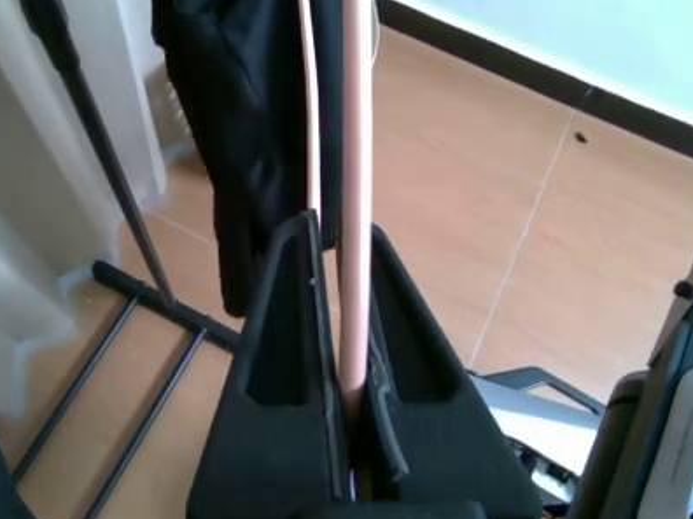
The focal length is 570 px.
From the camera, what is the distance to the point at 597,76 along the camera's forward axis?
149.7 cm

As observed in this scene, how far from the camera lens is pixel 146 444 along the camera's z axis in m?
1.09

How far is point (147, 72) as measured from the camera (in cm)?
107.0

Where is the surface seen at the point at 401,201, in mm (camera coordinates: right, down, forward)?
(128, -140, 1397)

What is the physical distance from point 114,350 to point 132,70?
57.4 centimetres

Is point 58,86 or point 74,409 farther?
point 74,409

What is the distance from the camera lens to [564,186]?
1.47 m

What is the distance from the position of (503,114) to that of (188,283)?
3.053 ft

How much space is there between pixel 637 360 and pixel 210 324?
35.88 inches

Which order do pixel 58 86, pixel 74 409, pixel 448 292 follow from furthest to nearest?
pixel 448 292
pixel 74 409
pixel 58 86

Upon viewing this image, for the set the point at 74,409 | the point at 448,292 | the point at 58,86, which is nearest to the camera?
the point at 58,86

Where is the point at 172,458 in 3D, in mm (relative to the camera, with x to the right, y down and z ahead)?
(-343, 392, 1088)

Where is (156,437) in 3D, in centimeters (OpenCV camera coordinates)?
(-37.8, 35.6, 109.9)

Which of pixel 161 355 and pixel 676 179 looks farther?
pixel 676 179

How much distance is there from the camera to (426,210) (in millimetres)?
1395

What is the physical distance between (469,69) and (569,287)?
663 mm

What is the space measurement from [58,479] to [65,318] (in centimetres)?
31.1

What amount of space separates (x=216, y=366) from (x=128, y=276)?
276mm

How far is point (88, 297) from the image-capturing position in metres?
1.20

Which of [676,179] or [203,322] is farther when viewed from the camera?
[676,179]

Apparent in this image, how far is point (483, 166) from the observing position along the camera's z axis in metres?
1.47

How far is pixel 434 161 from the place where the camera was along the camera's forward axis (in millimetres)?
1459

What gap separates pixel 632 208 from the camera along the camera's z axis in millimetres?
1460
